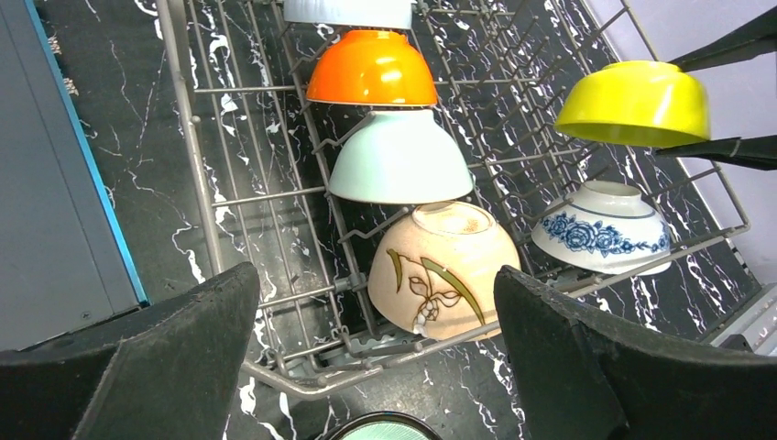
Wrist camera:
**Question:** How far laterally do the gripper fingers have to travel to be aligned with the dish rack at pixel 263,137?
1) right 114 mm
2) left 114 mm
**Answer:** 2) left 114 mm

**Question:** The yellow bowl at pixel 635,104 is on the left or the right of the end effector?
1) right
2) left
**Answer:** 1) right

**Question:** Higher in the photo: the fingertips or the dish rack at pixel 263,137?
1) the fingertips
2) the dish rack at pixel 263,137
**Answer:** 2) the dish rack at pixel 263,137

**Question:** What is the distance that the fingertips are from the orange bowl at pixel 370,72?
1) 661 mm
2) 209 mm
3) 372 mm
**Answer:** 2) 209 mm

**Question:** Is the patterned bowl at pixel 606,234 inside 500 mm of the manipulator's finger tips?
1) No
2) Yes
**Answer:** 2) Yes

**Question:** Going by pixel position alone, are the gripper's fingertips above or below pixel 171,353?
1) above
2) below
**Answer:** 1) above

